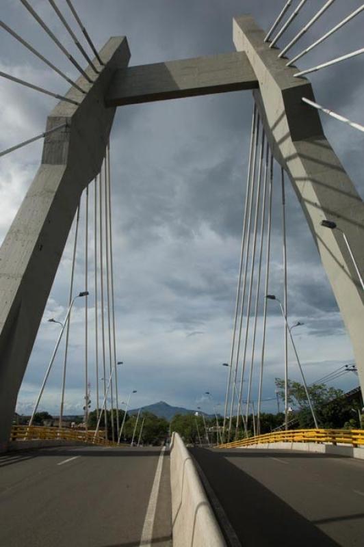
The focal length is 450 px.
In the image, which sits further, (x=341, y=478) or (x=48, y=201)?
(x=48, y=201)

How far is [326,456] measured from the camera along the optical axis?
724 inches

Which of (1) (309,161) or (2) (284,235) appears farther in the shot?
(2) (284,235)

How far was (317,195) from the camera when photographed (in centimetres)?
1603

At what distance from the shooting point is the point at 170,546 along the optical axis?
494 cm

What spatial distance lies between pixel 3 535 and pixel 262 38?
21.5m

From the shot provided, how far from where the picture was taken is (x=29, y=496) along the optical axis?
297 inches

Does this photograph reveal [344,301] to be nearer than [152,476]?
No

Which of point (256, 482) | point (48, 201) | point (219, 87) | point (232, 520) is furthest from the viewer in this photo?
point (219, 87)

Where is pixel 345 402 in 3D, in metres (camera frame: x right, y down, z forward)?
(22.14, 17.50, 61.41)

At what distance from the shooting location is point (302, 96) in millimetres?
17703

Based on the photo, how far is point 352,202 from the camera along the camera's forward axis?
1579 cm

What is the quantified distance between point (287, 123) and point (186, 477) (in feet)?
51.0

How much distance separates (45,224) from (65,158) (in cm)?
333

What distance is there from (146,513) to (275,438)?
88.6 ft

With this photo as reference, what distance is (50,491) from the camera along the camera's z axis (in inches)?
314

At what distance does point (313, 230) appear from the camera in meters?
17.3

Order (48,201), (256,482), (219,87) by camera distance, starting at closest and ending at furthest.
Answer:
1. (256,482)
2. (48,201)
3. (219,87)

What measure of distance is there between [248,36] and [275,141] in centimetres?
555

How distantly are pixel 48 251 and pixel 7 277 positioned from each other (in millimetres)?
2217

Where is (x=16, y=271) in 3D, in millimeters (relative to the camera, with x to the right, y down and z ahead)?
(-5764, -59, 15727)

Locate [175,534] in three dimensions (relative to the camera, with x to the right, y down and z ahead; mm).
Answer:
(-73, 2933, 5086)

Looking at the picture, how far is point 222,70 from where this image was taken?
71.9 ft
